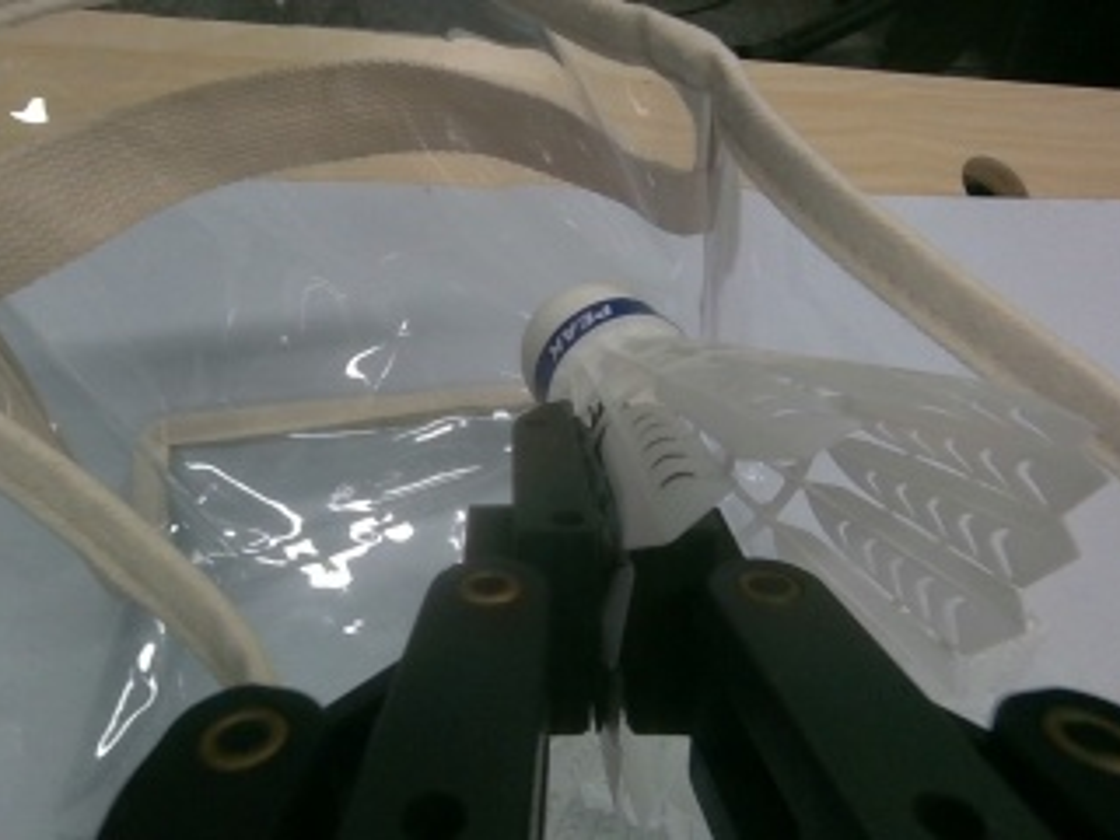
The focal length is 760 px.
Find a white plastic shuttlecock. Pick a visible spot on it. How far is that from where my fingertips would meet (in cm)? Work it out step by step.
Where the fingertips would meet: pixel (581, 464), depth ≈ 11.2 cm
White plastic shuttlecock: pixel (894, 477), depth ≈ 10.7 cm
Ahead = object depth − fingertip depth = 10.7 − 11.2 = -0.5 cm
Right of the fingertips ≈ 4.4 cm
Down from the fingertips ≈ 0.2 cm
Total distance = √(ahead² + right² + down²) = √((-0.5)² + 4.4² + 0.2²) = 4.4 cm
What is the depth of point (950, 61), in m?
1.354
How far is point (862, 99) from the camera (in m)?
0.446
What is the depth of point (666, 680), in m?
0.077
